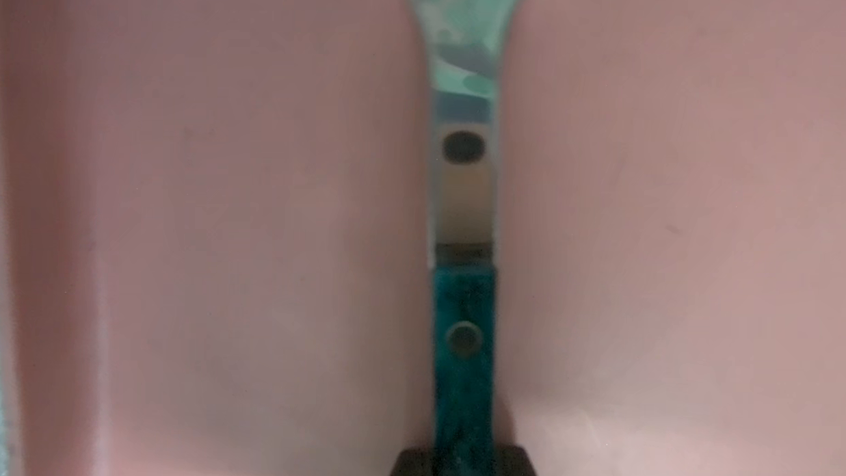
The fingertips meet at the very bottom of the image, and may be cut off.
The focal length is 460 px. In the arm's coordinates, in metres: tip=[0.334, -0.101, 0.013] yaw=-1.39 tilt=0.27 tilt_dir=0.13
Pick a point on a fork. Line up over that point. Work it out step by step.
Fork: at (462, 345)
Where the gripper would land: (463, 465)
Offset right in the picture ≈ -0.001 m
Offset up in the picture ≈ 0.029 m
Picture right, in the arm's axes = (cos(yaw), sin(yaw)) = (cos(-1.39), sin(-1.39)) = (0.180, -0.984)
Picture up, in the arm's axes = (-sin(yaw), cos(yaw)) = (0.984, 0.180)
Move = offset right × picture right + offset up × picture up = -0.001 × (0.180, -0.984) + 0.029 × (0.984, 0.180) = (0.028, 0.006) m
Goal = tip + move = (0.334, -0.101) + (0.028, 0.006) = (0.362, -0.095) m
Length of the move = √(0.028² + 0.006²) = 0.029 m
Lined up before moving (within 0.02 m)? 0.029 ≥ 0.02, so no
